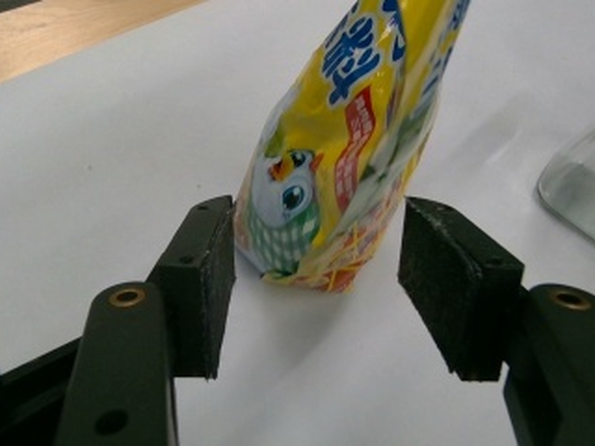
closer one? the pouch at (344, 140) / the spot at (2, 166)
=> pouch at (344, 140)
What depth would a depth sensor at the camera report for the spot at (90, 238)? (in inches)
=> 7.7
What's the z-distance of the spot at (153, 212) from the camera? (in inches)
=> 8.3
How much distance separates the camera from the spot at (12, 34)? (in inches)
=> 10.7
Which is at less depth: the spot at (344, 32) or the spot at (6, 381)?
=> spot at (6, 381)
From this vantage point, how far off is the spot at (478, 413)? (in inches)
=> 7.7
